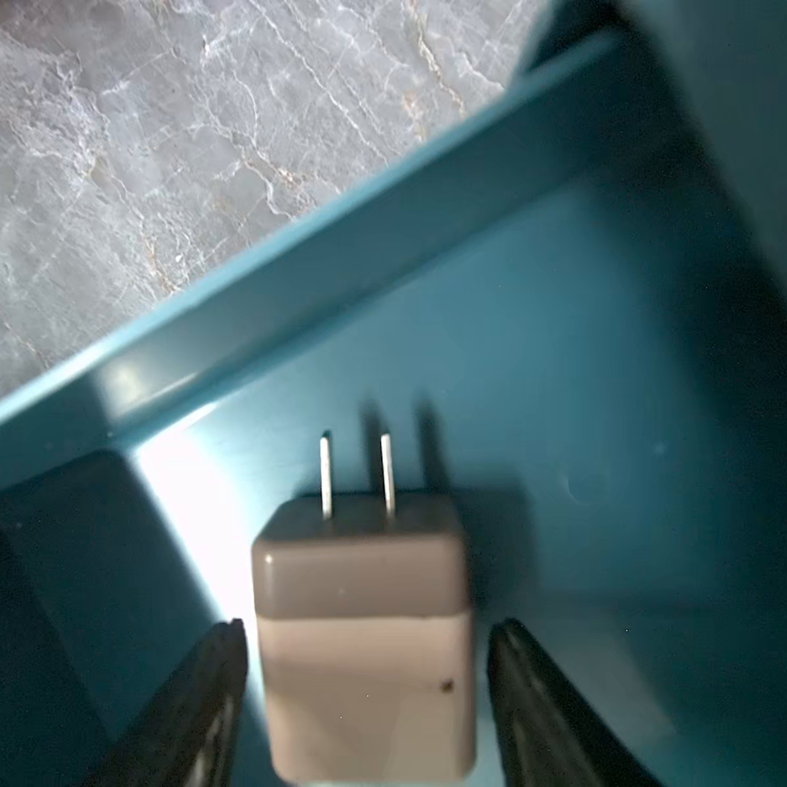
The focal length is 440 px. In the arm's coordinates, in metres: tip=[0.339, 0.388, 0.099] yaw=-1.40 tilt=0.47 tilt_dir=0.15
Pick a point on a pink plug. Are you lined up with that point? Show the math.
Pink plug: pixel (363, 688)
Where the gripper would land: (368, 641)
Gap right in the picture ≈ -0.001 m
Gap up in the picture ≈ 0.001 m
Picture right, in the arm's axes = (cos(yaw), sin(yaw)) = (cos(-1.40), sin(-1.40)) = (0.170, -0.985)
Picture up, in the arm's axes = (-sin(yaw), cos(yaw)) = (0.985, 0.170)
Move = gap right × picture right + gap up × picture up = -0.001 × (0.170, -0.985) + 0.001 × (0.985, 0.170) = (0.001, 0.001) m
New position = tip + move = (0.339, 0.388) + (0.001, 0.001) = (0.340, 0.389) m
Distance to move = √(0.001² + 0.001²) = 0.001 m
Lined up (within 0.02 m)? 0.001 < 0.02, so yes
